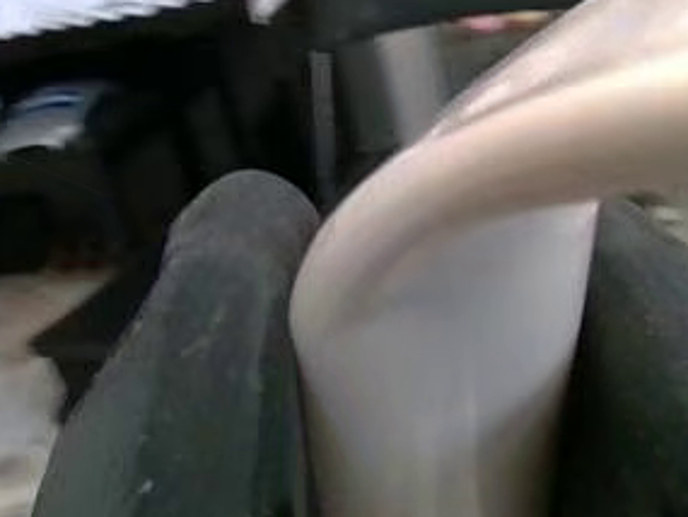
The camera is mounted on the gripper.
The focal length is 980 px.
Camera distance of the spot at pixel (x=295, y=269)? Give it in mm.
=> 73 mm
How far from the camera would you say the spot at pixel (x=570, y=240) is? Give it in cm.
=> 6.3 cm
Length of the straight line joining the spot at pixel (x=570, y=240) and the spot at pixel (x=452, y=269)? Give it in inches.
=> 0.3 in
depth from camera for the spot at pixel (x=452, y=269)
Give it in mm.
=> 61 mm
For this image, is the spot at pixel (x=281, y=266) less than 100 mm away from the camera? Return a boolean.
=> true
